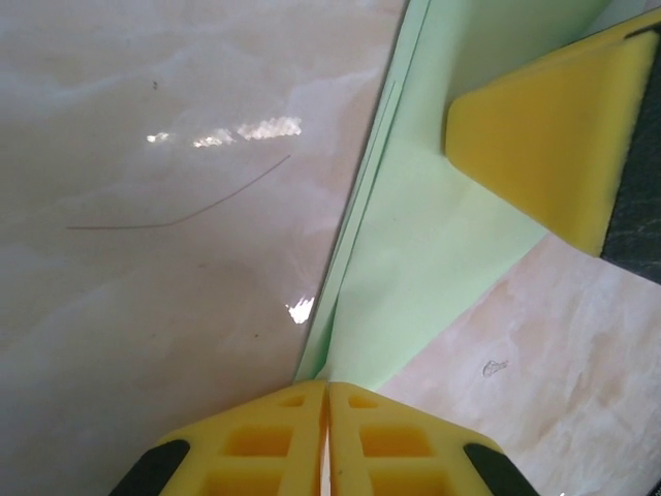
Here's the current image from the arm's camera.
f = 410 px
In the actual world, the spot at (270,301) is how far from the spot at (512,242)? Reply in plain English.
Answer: They're about 80 millimeters apart.
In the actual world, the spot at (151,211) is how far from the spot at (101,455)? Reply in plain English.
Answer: They're about 44 millimeters apart.
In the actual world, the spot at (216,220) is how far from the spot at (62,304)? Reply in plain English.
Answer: They're about 27 millimeters apart.
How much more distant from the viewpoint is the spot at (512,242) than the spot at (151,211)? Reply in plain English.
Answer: 57 millimeters farther.
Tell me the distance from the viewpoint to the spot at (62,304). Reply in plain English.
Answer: The camera is 61 millimeters from the spot at (62,304).
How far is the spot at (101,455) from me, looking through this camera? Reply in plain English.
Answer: Depth: 70 millimeters.
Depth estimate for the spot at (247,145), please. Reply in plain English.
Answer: Maybe 71 millimeters.
